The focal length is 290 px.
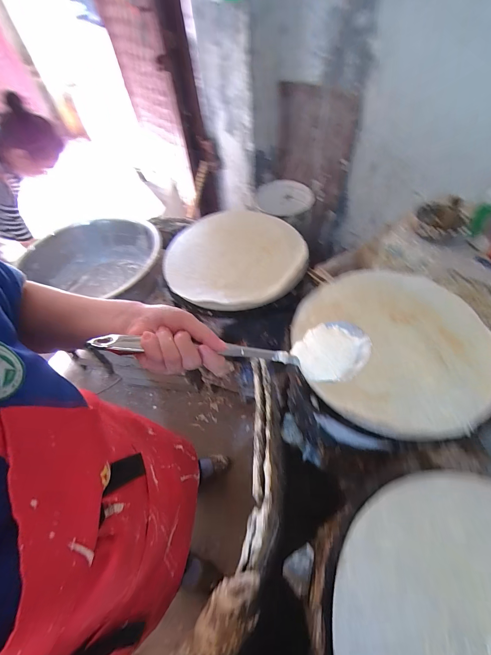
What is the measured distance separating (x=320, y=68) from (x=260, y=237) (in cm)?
113.9

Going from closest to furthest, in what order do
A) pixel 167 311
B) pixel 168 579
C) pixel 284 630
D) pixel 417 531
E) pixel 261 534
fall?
1. pixel 167 311
2. pixel 417 531
3. pixel 261 534
4. pixel 168 579
5. pixel 284 630

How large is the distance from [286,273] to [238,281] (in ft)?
0.41

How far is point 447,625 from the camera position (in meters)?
0.35

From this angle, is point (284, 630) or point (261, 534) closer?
point (261, 534)

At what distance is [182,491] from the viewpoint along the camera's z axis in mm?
659

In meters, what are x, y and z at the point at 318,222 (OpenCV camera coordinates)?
(0.441, -0.631, 1.760)

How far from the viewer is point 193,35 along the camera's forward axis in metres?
1.39

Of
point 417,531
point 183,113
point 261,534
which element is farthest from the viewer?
point 183,113

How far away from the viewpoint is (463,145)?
1247 mm

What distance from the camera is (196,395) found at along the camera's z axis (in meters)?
1.50

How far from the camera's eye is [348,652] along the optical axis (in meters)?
0.35

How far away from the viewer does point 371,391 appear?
20.60 inches

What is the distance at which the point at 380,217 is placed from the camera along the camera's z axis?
5.311 ft

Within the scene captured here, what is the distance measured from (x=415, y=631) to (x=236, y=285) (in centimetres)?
65.4

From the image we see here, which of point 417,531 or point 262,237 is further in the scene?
point 262,237

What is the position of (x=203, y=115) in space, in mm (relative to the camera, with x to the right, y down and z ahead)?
(-245, -1239, 1715)

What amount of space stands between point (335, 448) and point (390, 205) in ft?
4.57

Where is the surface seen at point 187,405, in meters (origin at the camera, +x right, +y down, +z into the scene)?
(-0.295, 0.396, 1.479)

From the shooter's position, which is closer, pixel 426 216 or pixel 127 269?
pixel 426 216

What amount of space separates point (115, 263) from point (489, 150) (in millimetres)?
1634

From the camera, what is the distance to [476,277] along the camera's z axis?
739mm

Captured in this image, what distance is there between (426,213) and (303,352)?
70.1cm
